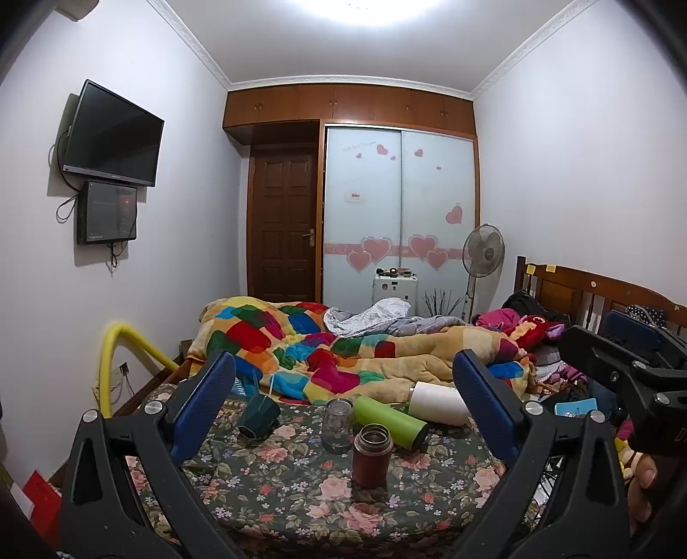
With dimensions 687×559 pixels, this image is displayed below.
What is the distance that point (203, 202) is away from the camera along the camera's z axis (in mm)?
2029

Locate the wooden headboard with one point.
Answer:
(600, 288)

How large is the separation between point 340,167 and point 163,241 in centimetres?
162.7

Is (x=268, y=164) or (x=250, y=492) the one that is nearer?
(x=250, y=492)

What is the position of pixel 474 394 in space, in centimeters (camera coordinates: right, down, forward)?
(5.2, 4.7, 9.0)

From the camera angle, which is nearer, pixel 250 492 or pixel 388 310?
pixel 250 492

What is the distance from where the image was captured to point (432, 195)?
230.7 centimetres

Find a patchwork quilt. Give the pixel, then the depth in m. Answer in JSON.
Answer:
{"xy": [343, 348], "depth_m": 1.040}

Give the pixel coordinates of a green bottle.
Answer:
[389, 422]

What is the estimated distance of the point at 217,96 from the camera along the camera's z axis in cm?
186.5

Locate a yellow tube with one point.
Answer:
(106, 365)

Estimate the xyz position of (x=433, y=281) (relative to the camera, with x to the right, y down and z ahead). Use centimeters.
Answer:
(85.3, 4.6, 241.6)

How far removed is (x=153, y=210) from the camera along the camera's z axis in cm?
133.5

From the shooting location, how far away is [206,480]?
0.345 m

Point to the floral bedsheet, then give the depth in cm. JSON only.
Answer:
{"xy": [279, 495], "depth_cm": 31.9}

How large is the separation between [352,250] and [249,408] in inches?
79.54

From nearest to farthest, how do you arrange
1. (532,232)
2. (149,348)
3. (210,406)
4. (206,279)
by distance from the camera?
(210,406)
(149,348)
(532,232)
(206,279)

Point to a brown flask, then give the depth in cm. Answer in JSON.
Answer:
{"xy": [372, 456], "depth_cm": 31.7}

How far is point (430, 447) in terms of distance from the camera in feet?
1.402

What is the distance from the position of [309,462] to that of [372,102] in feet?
8.777

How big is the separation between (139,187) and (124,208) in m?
0.266

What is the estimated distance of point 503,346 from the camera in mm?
850

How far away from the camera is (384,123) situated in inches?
85.21
